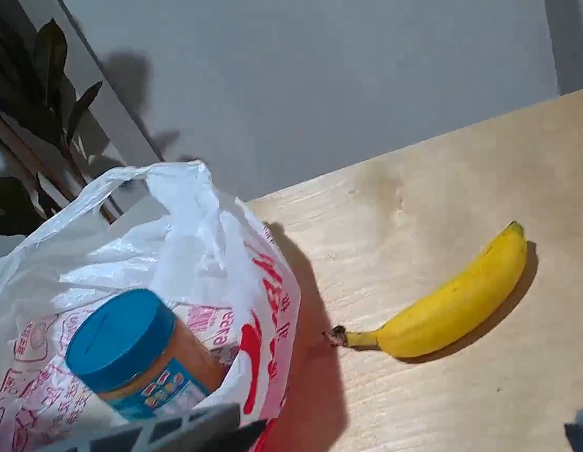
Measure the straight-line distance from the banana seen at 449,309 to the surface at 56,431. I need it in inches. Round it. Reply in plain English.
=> A straight line from the banana seen at 449,309 to the surface at 56,431 would be 14 in long.
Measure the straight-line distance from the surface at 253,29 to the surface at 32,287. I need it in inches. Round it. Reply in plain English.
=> A straight line from the surface at 253,29 to the surface at 32,287 would be 49 in long.
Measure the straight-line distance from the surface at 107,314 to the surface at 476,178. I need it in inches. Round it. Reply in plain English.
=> A straight line from the surface at 107,314 to the surface at 476,178 would be 13 in long.
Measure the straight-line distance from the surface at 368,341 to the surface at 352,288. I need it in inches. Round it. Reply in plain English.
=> A straight line from the surface at 368,341 to the surface at 352,288 would be 3 in long.
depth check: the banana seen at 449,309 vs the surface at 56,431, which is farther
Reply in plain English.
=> Comparing how far the banana seen at 449,309 and the surface at 56,431 are from the camera, the farther is the surface at 56,431.
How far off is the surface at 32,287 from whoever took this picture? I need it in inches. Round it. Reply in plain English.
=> The surface at 32,287 appears at a camera distance of 22 in.
